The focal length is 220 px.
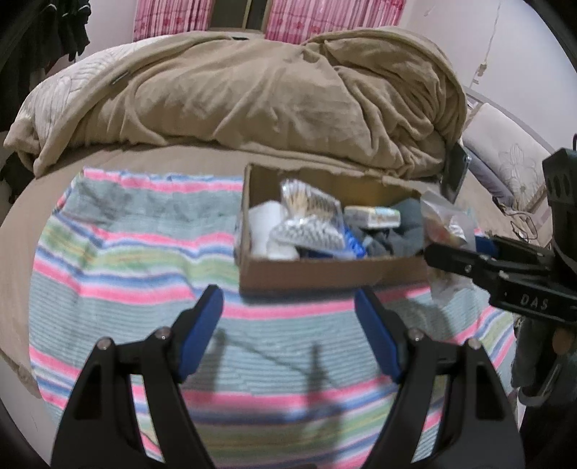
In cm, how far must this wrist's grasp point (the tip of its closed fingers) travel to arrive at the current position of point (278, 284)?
7.0

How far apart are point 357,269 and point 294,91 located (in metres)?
0.364

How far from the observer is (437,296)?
5.22 inches

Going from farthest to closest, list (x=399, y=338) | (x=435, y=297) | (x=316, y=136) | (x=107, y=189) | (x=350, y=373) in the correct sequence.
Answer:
(x=316, y=136), (x=107, y=189), (x=350, y=373), (x=435, y=297), (x=399, y=338)

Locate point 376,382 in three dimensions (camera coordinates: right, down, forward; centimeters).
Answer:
(9.0, 15.0, 17.1)

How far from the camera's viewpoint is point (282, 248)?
7.73 inches

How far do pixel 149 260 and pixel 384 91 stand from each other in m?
0.554

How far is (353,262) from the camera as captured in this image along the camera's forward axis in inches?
6.99

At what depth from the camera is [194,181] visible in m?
0.275

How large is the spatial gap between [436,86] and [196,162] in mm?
572

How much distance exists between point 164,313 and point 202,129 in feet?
1.145

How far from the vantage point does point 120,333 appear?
0.493 ft

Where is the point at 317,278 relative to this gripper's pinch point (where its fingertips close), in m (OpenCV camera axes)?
(0.028, 0.006, 0.064)

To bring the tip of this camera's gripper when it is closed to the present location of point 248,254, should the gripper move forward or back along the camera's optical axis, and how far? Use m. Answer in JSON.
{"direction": "forward", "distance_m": 0.029}

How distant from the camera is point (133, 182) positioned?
24.1cm

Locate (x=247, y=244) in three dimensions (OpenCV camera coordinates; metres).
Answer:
(-0.030, 0.008, 0.165)

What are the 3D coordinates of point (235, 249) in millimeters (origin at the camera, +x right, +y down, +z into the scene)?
(-52, 17, 220)

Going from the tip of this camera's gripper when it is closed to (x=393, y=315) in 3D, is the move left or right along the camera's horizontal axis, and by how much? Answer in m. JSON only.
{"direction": "right", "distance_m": 0.047}

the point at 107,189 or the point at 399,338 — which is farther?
the point at 107,189

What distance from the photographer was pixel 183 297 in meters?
0.172

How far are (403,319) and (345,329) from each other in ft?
0.262

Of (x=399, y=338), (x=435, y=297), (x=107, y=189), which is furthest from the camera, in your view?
(x=107, y=189)

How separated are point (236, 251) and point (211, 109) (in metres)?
0.294

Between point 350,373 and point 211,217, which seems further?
point 211,217

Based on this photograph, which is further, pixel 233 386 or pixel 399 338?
pixel 233 386

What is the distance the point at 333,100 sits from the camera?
15.29 inches

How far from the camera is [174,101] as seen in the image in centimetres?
32.0
